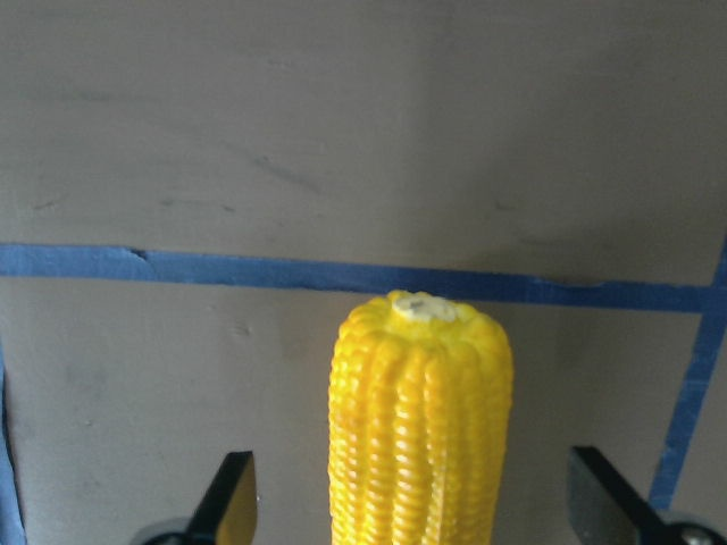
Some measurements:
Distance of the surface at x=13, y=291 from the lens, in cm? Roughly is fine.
About 16 cm from the camera.
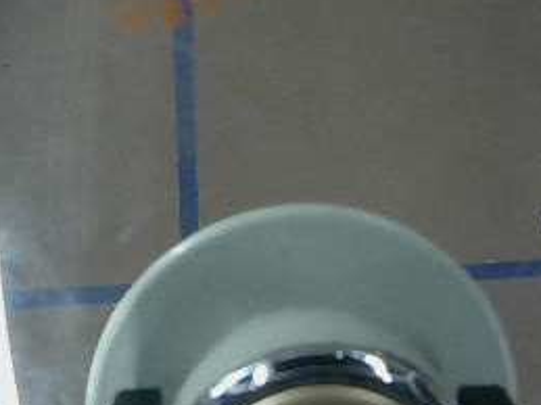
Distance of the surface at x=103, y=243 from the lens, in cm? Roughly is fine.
About 45 cm from the camera.
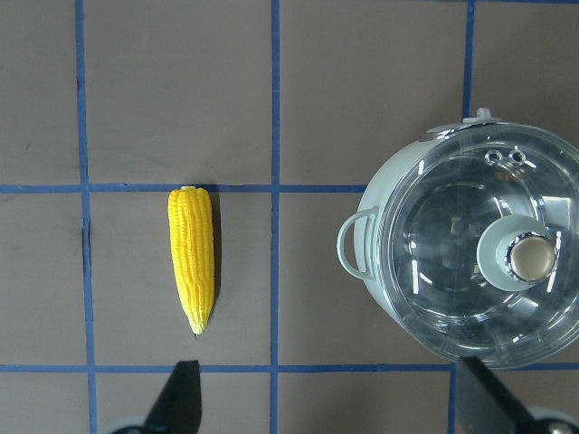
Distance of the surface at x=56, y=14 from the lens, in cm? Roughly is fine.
About 51 cm from the camera.
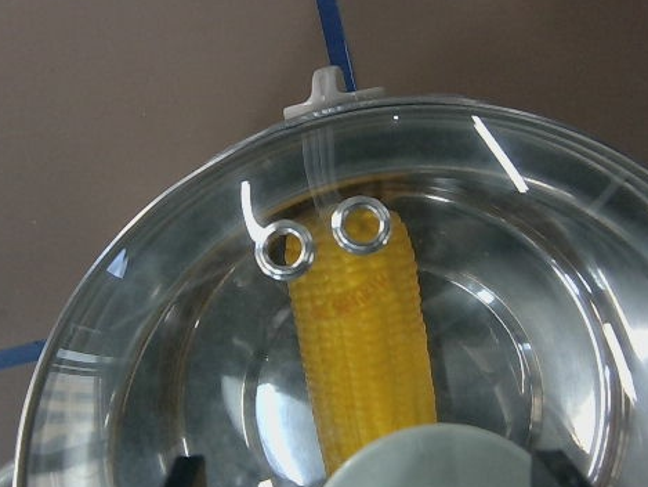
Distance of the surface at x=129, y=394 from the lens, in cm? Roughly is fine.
About 22 cm from the camera.
